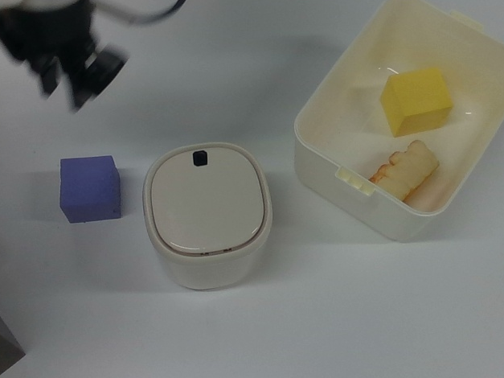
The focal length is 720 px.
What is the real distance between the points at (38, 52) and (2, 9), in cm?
4.9
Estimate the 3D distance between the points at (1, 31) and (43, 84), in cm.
7.1
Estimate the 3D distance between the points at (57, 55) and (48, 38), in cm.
4.5
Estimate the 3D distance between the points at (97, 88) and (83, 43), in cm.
6.0
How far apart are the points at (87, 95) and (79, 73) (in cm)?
2.9
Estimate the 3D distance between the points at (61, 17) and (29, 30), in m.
0.033
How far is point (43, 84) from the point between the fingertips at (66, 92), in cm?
2.7
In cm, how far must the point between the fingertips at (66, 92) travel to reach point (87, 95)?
3.5
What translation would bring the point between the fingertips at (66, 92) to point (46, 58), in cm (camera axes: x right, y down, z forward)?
-1.0, -3.0, -3.7
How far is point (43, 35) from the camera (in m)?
0.588
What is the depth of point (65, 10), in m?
0.569
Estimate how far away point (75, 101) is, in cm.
71.0
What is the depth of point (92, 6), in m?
0.602
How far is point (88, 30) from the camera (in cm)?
61.1
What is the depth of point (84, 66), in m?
0.683
